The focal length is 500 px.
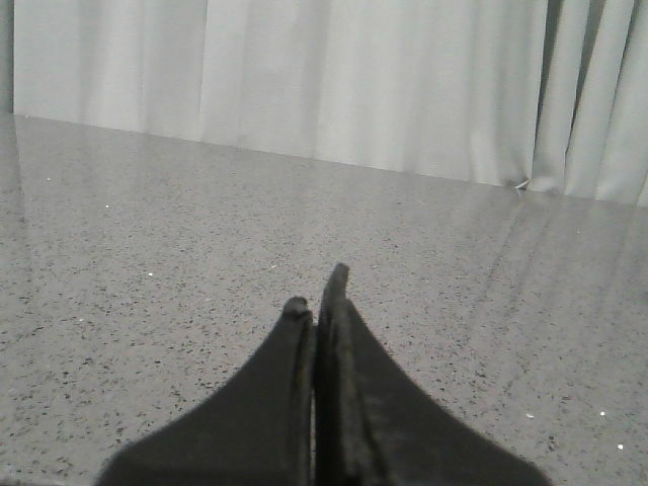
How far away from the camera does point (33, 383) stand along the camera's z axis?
23.5 cm

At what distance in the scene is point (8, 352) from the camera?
0.831ft

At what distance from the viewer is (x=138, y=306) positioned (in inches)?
12.25

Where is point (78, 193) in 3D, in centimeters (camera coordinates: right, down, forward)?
(-24.3, -2.6, 49.2)

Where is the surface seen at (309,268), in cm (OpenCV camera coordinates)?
(-1.3, 3.9, 39.8)

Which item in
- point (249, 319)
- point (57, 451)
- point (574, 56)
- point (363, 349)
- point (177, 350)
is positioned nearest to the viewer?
point (363, 349)

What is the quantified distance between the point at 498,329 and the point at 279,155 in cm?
50.6

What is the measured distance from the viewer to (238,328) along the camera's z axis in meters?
0.303

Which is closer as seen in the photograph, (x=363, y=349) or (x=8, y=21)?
(x=363, y=349)

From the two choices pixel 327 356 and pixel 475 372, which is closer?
pixel 327 356

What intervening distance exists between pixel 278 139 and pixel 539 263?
44.2 centimetres

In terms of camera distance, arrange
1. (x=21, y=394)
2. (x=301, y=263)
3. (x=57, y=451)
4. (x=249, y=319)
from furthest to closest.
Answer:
(x=301, y=263) > (x=249, y=319) > (x=21, y=394) > (x=57, y=451)

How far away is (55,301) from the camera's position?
305mm

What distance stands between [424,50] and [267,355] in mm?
711

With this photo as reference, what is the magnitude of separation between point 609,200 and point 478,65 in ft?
1.007

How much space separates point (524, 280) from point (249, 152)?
473mm

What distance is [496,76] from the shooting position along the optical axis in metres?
0.738

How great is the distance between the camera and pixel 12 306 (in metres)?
0.292

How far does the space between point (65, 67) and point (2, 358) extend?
623 mm

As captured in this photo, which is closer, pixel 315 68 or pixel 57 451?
pixel 57 451

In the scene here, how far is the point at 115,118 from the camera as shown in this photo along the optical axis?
77.4 centimetres

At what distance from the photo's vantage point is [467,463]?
60mm

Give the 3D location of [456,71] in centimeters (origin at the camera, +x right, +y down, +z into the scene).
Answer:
(19.4, -22.0, 73.7)
